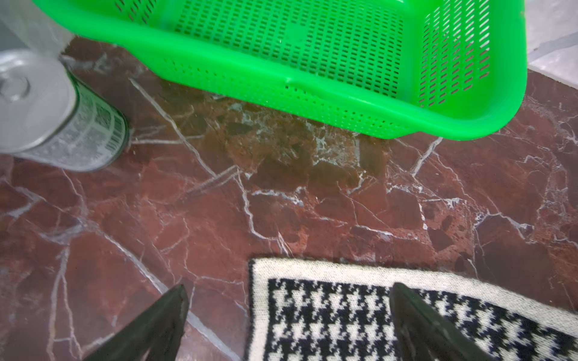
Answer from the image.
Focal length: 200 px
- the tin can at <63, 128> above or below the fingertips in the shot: Above
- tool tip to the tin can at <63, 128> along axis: 87 millimeters
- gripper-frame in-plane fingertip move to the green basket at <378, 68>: Right: 114 millimeters, up: 90 millimeters
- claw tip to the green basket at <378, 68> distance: 266 millimeters
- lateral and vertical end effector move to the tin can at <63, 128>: Left: 166 millimeters, up: 52 millimeters
